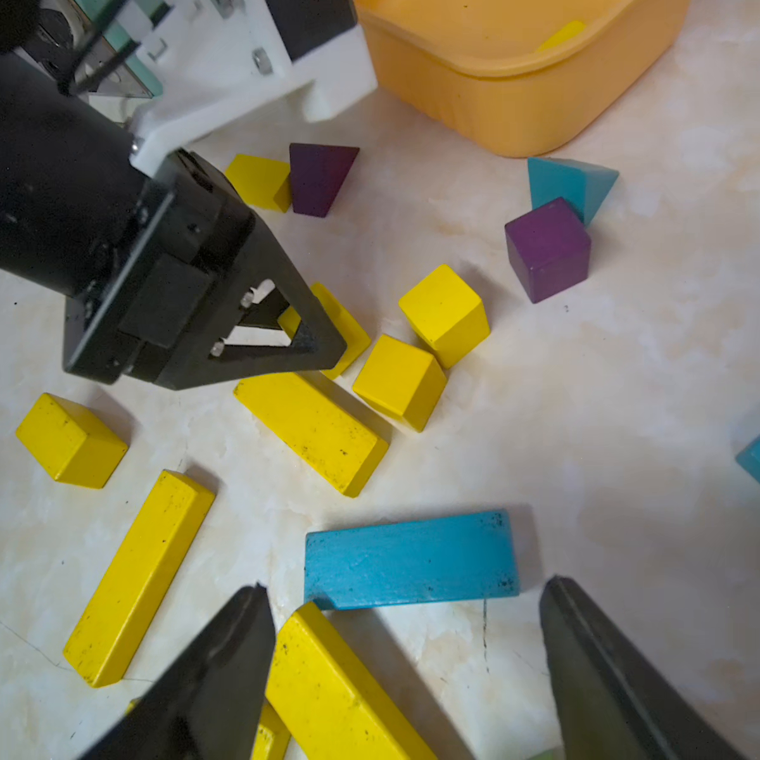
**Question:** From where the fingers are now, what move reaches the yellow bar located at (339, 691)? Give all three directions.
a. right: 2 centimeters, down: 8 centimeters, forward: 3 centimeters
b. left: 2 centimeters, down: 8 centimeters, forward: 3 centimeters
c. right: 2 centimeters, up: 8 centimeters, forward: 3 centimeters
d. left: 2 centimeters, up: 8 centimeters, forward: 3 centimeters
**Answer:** b

